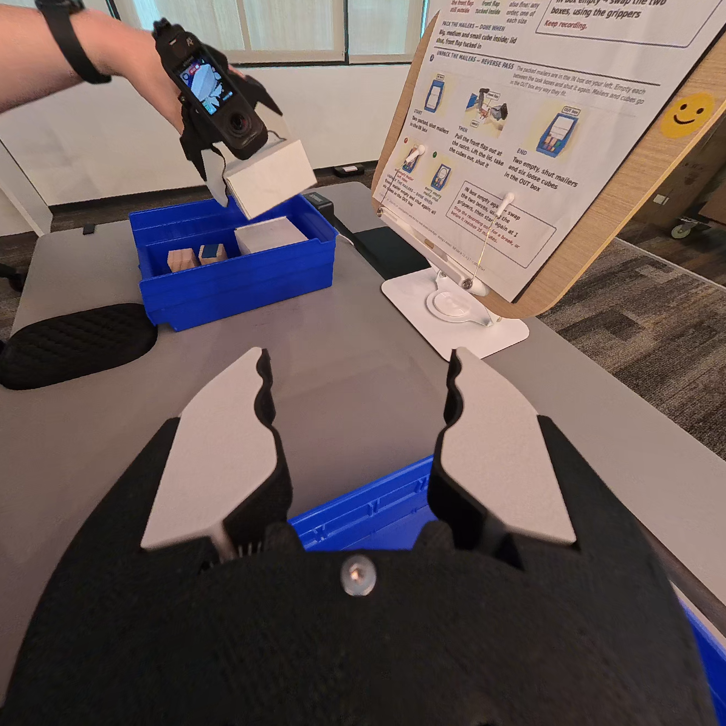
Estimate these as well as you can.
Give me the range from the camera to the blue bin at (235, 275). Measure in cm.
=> Estimated at 44.0 cm.
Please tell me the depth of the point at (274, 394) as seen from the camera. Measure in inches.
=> 15.8 in.
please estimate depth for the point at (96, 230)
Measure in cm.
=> 65.7 cm or so.
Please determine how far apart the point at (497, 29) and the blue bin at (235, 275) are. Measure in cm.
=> Estimated: 39.9 cm.
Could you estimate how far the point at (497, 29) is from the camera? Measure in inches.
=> Close to 11.7 in.
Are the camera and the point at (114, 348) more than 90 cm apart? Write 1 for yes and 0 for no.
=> 0
